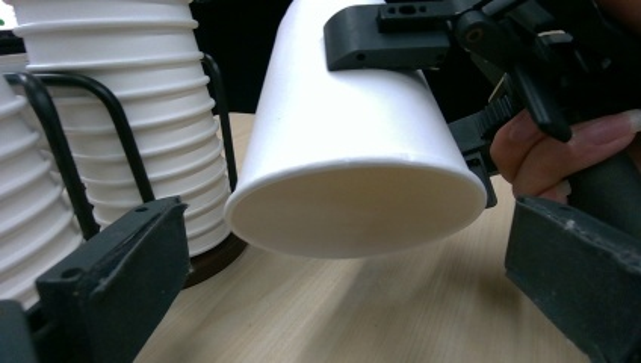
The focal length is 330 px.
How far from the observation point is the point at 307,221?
0.332 ft

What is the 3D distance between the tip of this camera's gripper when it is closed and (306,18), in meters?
0.076

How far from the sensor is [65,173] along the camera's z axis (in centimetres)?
14.0

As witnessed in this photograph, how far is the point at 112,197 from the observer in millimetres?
177

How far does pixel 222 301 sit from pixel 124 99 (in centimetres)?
12.1

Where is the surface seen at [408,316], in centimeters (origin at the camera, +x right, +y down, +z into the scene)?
(4.7, 7.2, 17.5)

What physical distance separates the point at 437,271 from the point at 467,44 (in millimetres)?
148

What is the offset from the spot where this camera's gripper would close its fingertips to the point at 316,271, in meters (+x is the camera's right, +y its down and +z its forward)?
(-0.012, 0.050, 0.096)

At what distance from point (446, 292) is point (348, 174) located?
14.1cm

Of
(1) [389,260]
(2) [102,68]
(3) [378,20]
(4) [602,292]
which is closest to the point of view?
(4) [602,292]

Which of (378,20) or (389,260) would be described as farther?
(389,260)

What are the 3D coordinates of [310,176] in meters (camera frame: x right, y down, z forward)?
(-0.003, -0.001, 0.082)

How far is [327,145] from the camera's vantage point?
7.9 centimetres

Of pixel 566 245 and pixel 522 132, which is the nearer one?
pixel 566 245

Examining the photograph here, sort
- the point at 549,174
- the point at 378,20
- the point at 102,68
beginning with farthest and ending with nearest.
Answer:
the point at 102,68 > the point at 549,174 > the point at 378,20

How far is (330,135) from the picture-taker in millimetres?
84

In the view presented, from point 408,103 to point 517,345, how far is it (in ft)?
0.456

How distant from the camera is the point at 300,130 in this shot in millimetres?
95

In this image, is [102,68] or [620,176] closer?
[620,176]

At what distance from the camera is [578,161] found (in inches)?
4.14

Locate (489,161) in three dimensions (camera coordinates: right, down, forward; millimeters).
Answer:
(82, -10, 159)

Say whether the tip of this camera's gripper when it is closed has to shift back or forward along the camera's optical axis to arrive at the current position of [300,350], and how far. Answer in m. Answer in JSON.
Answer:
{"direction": "forward", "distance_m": 0.048}

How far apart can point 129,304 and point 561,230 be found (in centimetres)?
9.9

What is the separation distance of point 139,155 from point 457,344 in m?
0.184

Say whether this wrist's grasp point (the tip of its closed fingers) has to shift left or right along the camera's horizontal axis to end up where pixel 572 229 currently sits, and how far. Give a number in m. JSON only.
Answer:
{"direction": "right", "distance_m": 0.048}

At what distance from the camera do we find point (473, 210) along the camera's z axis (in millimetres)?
100

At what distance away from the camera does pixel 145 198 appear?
0.176 metres
